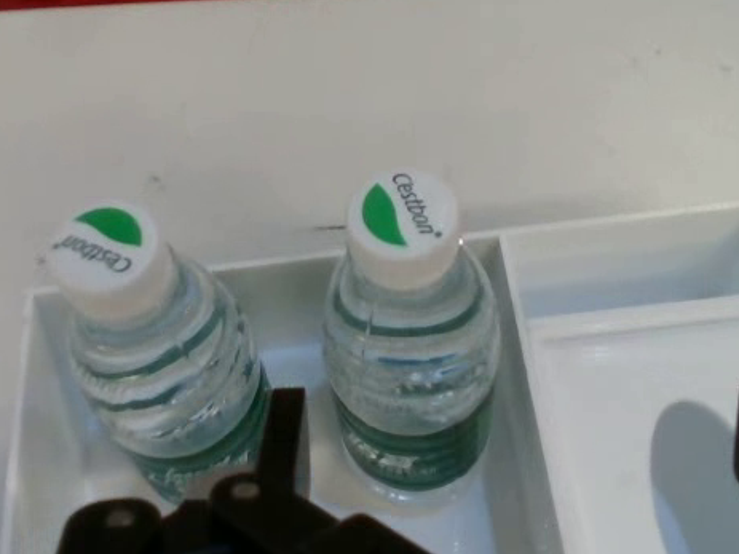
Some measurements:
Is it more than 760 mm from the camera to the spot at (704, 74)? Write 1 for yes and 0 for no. 0
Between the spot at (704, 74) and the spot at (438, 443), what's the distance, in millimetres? About 292 mm
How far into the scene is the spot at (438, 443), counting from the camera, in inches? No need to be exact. About 13 in
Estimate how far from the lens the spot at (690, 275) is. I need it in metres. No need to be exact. About 0.43 m
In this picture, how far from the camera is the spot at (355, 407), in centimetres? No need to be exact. About 33 cm
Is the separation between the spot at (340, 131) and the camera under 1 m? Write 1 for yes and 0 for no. 1
